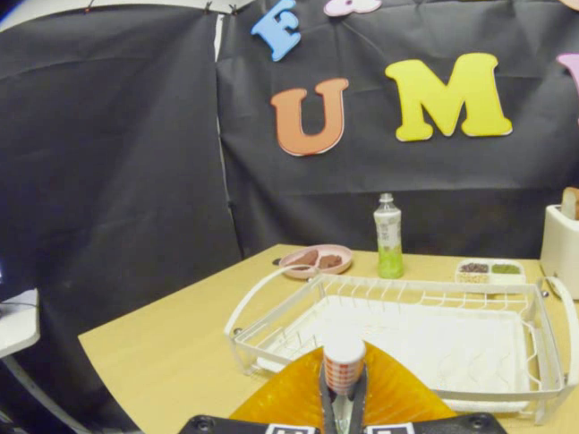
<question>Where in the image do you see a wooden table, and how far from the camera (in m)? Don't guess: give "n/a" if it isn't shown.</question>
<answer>(x=166, y=352), 0.406 metres</answer>
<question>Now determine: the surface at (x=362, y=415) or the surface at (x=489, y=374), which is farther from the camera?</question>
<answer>Between the surface at (x=362, y=415) and the surface at (x=489, y=374), the object deeper in the scene is the surface at (x=489, y=374).</answer>
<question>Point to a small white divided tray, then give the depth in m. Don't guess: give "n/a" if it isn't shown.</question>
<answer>(x=489, y=270), 0.536 metres</answer>
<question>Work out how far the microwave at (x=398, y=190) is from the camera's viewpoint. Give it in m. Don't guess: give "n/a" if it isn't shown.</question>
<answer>n/a</answer>
